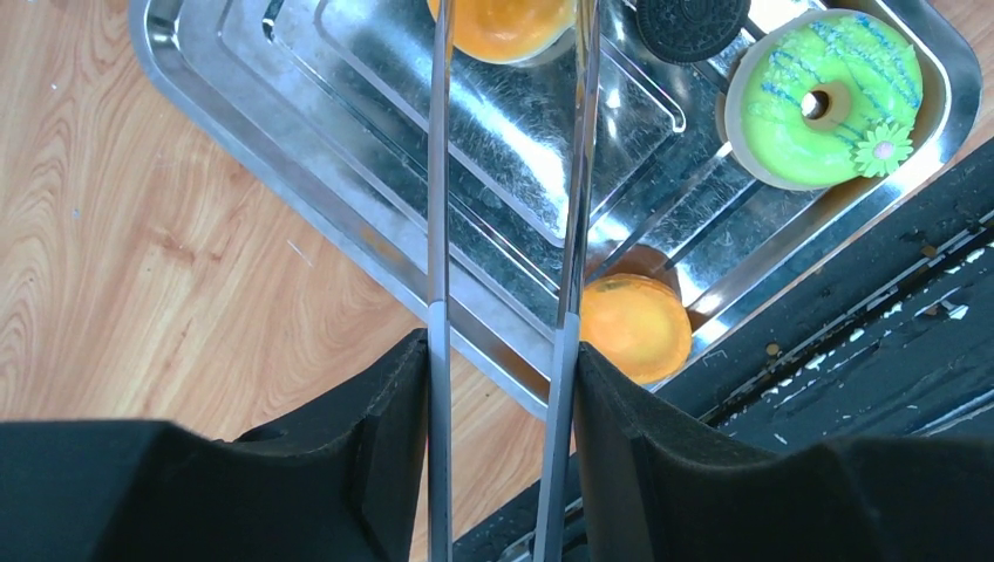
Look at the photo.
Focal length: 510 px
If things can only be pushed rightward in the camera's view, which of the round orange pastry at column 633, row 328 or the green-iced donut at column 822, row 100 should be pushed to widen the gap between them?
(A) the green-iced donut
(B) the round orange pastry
(A)
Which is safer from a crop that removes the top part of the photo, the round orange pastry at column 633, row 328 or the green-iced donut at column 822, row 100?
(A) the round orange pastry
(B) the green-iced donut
(A)
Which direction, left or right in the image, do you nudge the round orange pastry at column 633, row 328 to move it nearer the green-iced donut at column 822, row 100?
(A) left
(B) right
(B)
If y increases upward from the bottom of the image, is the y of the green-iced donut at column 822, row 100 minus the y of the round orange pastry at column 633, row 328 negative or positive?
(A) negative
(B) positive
(B)
